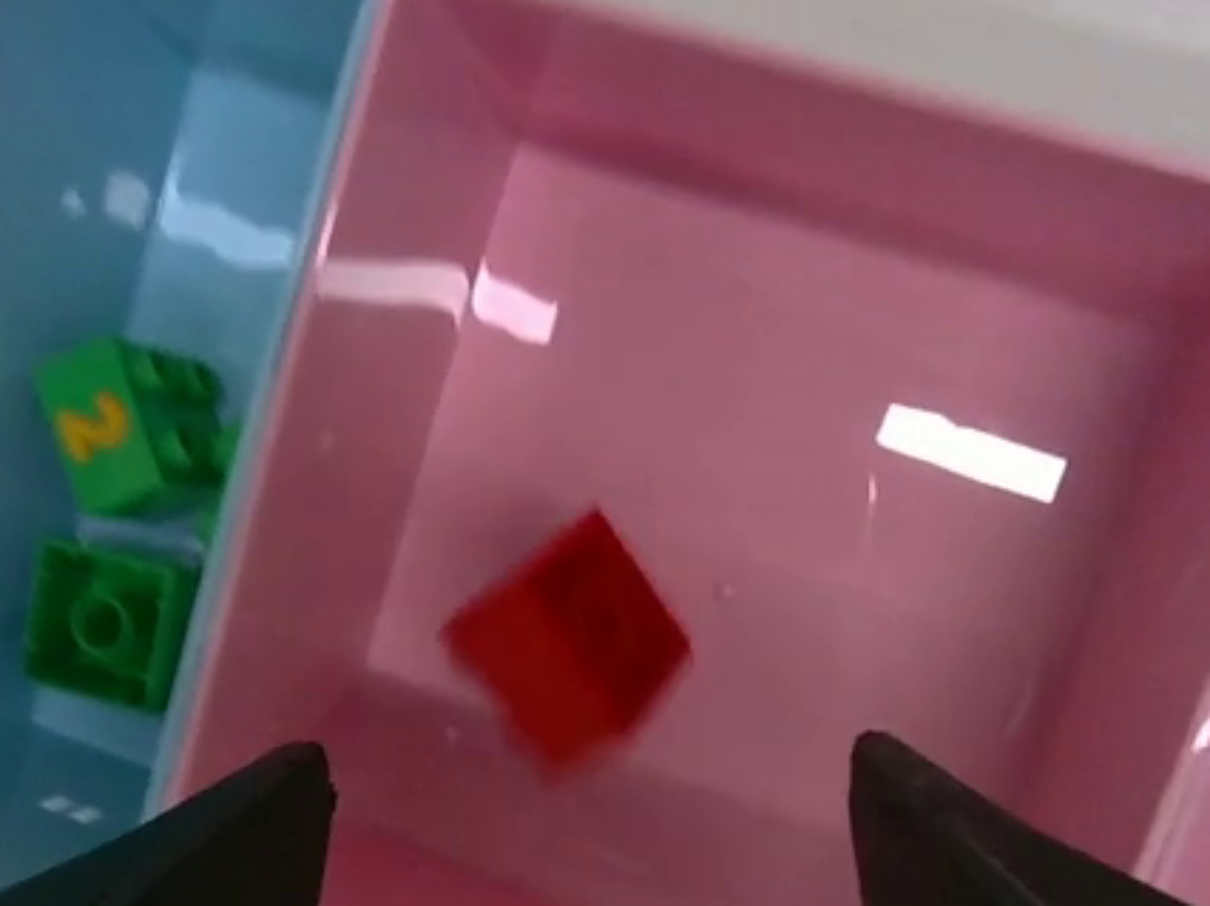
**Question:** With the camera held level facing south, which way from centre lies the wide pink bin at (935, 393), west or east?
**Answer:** west

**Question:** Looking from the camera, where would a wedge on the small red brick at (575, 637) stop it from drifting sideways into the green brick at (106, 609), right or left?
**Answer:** left

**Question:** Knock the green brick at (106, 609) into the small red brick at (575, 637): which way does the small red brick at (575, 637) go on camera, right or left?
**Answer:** right

